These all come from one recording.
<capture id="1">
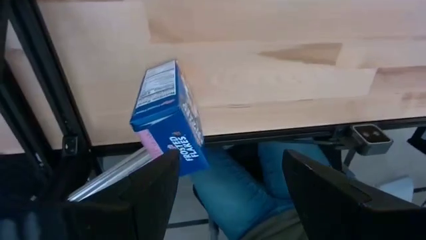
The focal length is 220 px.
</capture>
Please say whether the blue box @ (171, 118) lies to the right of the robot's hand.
no
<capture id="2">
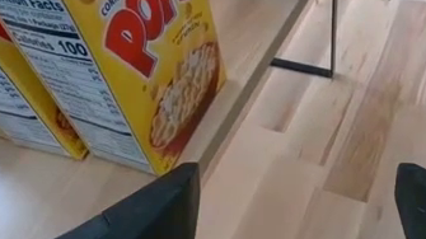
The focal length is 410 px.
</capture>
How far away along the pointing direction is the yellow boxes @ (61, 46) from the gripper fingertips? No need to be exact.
About 4 cm, forward only.
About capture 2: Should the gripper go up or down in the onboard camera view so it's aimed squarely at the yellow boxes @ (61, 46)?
Shift up, then it points at the yellow boxes @ (61, 46).
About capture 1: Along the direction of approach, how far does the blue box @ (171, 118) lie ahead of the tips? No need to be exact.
The blue box @ (171, 118) is 6 cm ahead.
